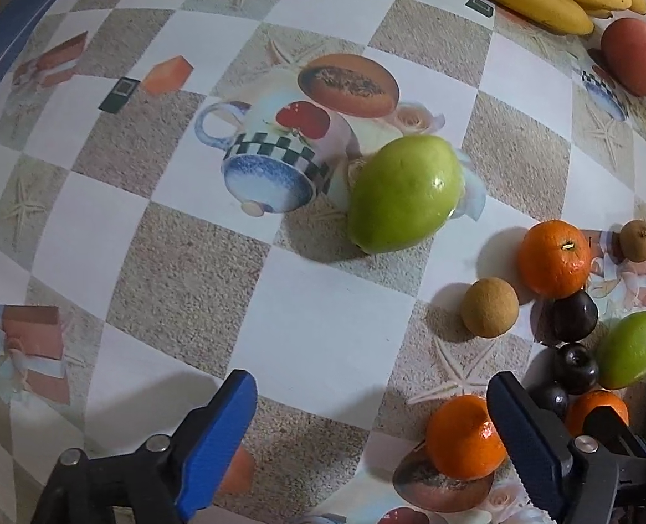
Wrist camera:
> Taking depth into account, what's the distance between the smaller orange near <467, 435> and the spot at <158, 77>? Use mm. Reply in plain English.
Straight-line distance, the smaller orange near <467, 435> to the spot at <158, 77>: 237 mm.
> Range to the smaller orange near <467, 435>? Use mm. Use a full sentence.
The range from the camera to the smaller orange near <467, 435> is 107 mm.
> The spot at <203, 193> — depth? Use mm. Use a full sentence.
In this image, the depth of the spot at <203, 193> is roughly 151 mm.
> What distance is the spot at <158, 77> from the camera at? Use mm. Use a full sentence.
The camera's distance to the spot at <158, 77> comes out to 162 mm.
